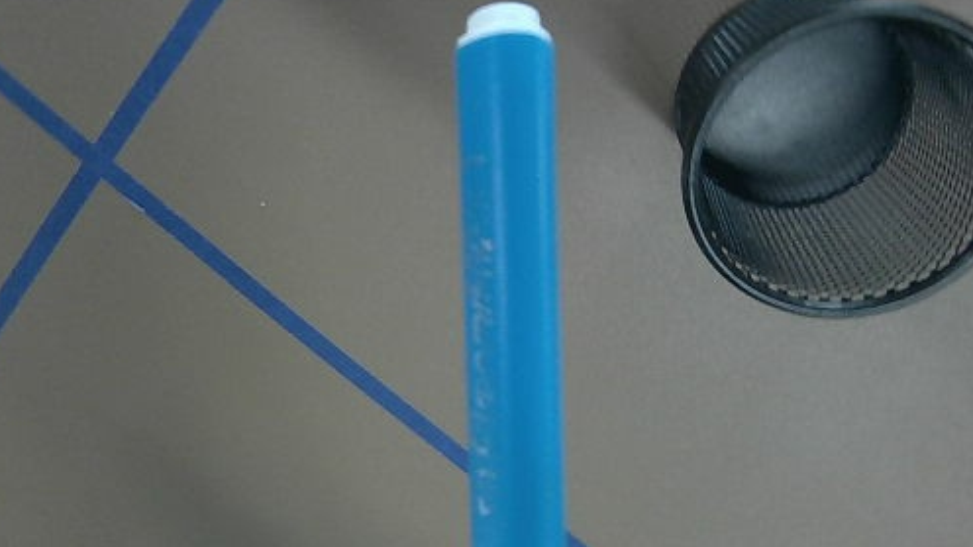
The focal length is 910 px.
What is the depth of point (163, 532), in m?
0.48
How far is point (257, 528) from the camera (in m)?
0.47
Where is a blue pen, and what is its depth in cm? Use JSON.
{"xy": [505, 48], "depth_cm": 12.4}
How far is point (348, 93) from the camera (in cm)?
36.2
